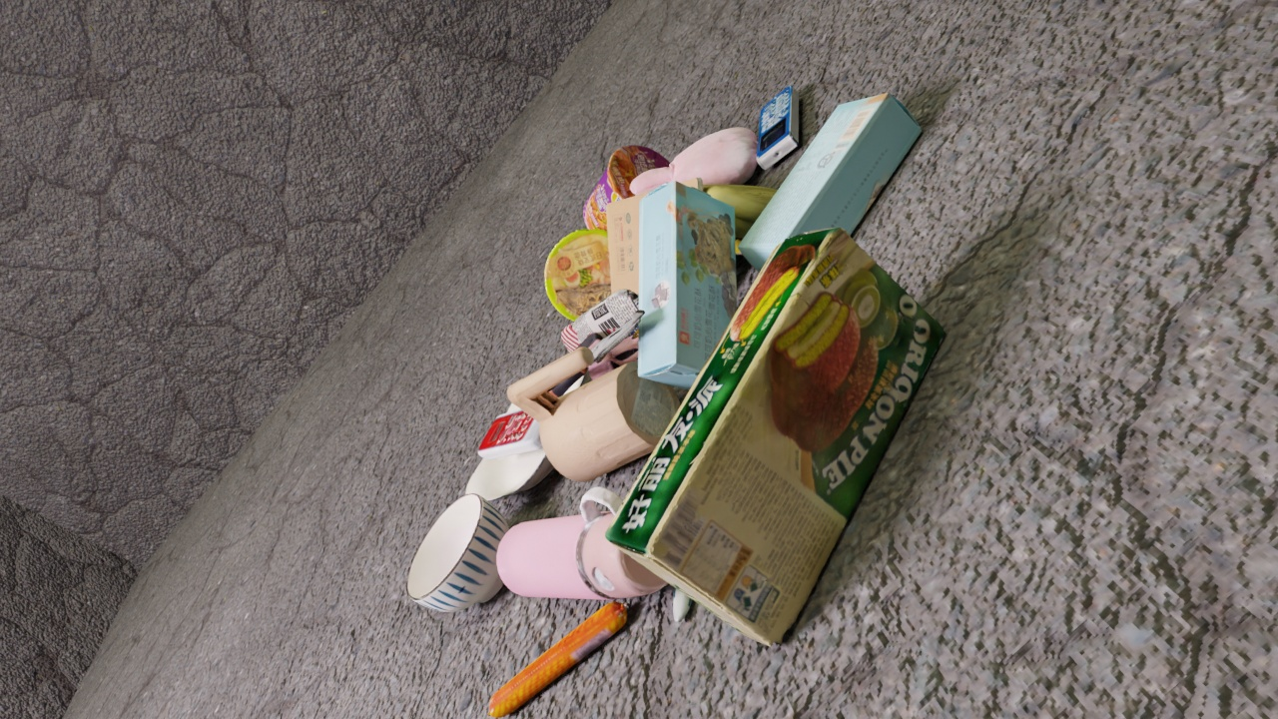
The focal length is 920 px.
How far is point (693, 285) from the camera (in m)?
0.772
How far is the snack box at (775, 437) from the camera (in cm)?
57.8
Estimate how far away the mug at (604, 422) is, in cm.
81.2
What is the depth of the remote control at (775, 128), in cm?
101.9
